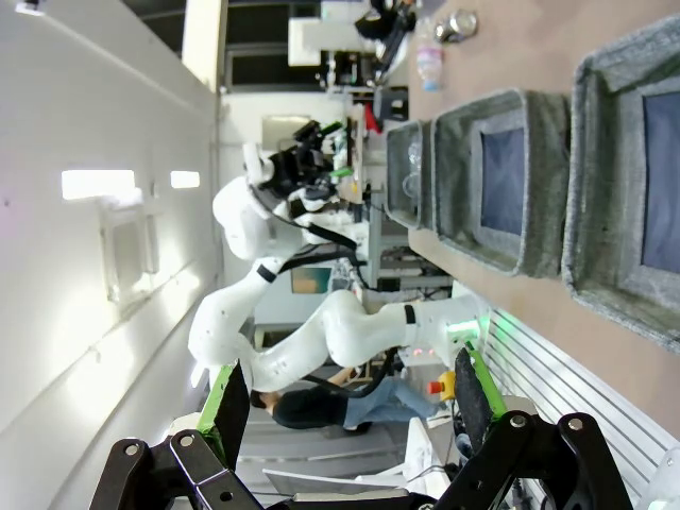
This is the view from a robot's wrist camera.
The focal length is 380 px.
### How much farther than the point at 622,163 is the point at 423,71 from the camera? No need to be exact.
approximately 0.5 meters

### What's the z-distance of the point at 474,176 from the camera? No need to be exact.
approximately 0.6 meters

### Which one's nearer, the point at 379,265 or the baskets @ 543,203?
the baskets @ 543,203

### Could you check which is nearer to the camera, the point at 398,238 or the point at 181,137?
the point at 398,238

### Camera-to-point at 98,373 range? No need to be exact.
approximately 2.2 meters

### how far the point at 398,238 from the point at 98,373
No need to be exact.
approximately 2.2 meters

